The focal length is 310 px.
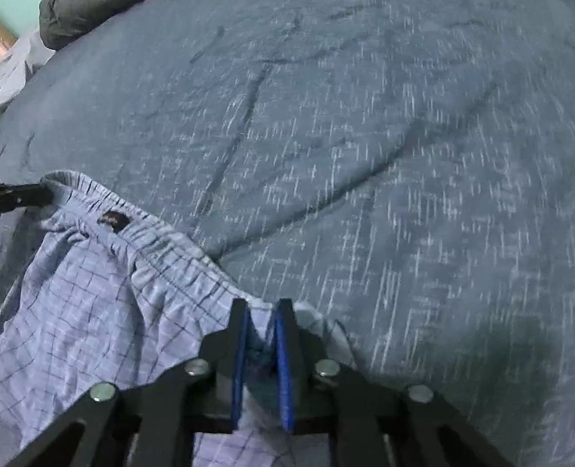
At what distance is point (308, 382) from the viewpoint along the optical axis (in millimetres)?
76

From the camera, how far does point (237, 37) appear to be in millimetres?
314

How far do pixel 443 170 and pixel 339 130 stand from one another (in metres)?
0.074

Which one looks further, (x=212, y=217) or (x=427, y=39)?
(x=427, y=39)

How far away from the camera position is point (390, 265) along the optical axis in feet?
0.489

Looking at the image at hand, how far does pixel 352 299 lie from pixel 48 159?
0.423 metres

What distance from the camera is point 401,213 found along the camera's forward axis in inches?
6.27

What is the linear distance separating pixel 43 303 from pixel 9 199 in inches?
4.08

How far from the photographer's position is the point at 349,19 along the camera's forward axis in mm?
273

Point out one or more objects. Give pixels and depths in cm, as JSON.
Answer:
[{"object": "shorts", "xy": [78, 297], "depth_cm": 18.5}]

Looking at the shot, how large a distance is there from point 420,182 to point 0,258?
1.485 ft

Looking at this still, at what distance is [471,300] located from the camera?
0.421 feet

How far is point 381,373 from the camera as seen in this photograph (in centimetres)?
12.7

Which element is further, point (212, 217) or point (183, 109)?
point (183, 109)

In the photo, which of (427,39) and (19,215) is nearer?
(427,39)

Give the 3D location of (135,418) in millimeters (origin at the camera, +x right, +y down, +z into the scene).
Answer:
(-36, 46, 58)

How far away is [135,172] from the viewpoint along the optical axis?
0.238 m

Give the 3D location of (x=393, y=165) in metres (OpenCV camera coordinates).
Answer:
(0.064, -0.041, 0.173)
